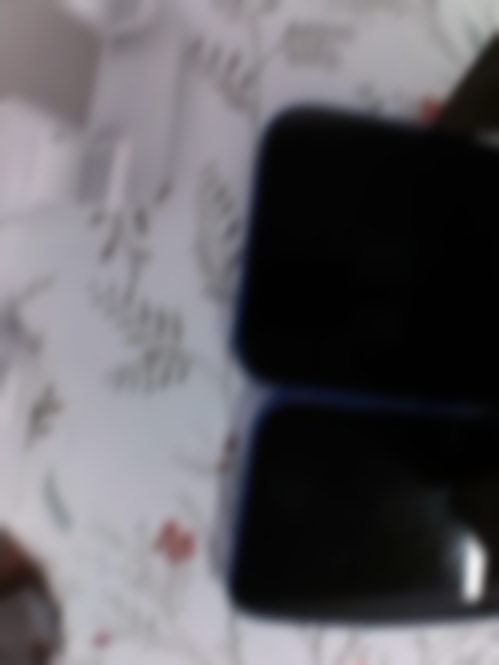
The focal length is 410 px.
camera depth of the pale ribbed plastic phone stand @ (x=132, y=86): 9cm
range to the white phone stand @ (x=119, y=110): 9cm
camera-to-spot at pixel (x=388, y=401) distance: 10cm
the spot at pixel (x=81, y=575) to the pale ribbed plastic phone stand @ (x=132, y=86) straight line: 15cm
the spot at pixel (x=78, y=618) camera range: 12cm
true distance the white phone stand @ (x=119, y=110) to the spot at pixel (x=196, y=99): 2cm
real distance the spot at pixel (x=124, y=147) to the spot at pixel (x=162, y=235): 3cm
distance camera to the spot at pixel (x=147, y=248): 10cm
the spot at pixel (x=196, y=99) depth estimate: 10cm
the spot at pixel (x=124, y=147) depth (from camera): 8cm
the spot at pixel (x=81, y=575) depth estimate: 11cm
